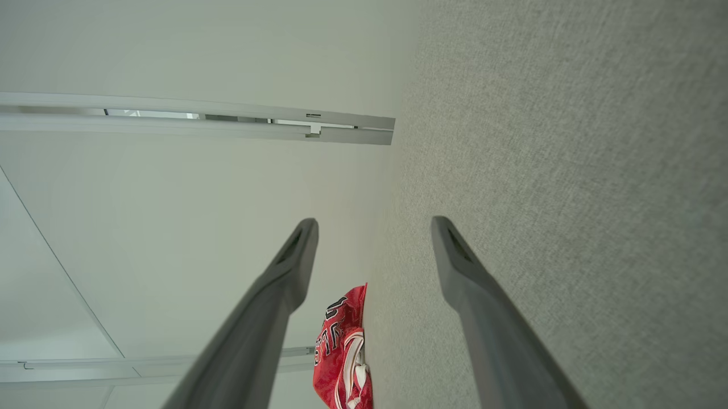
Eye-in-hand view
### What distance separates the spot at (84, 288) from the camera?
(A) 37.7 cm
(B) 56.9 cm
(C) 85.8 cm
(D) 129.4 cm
C

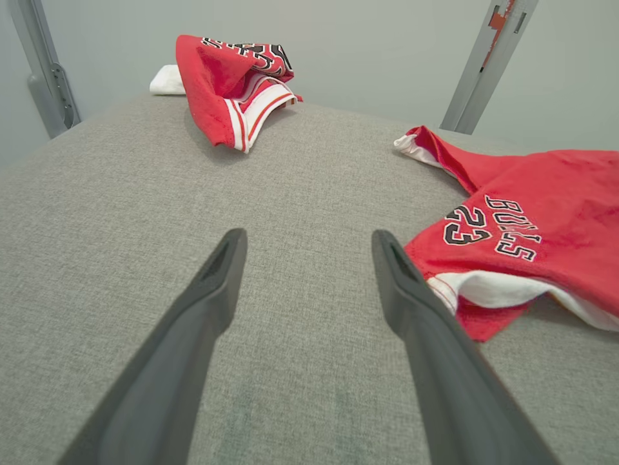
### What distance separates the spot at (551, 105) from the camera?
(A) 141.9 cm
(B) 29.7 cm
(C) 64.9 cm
C

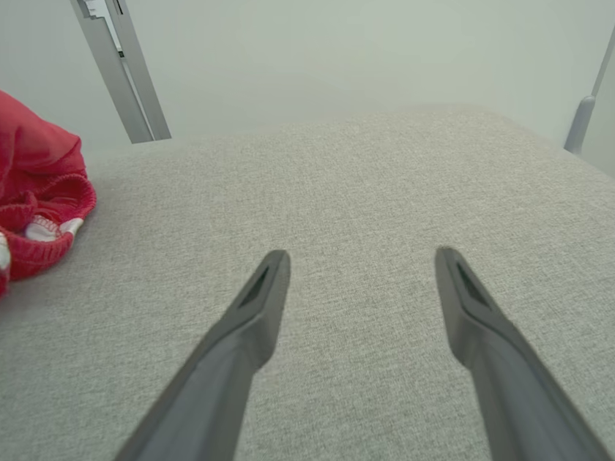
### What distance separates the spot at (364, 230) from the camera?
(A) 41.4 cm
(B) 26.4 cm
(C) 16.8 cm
B

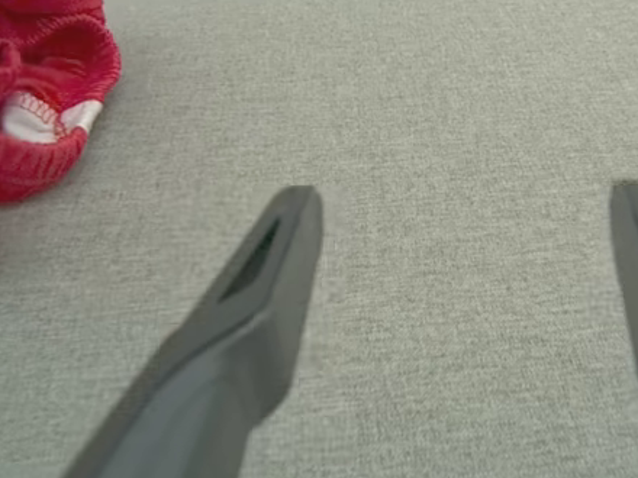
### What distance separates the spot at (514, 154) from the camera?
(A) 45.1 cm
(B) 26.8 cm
B

